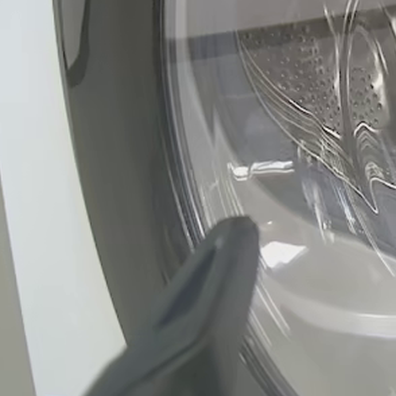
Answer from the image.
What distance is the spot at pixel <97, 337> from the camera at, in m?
0.560 m
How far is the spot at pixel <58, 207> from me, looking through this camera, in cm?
50.9 cm
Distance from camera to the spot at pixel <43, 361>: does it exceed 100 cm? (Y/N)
N
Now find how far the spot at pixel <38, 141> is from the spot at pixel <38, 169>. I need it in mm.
20 mm
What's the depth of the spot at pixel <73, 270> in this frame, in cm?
53.4 cm
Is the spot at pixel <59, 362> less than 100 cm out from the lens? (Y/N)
Y
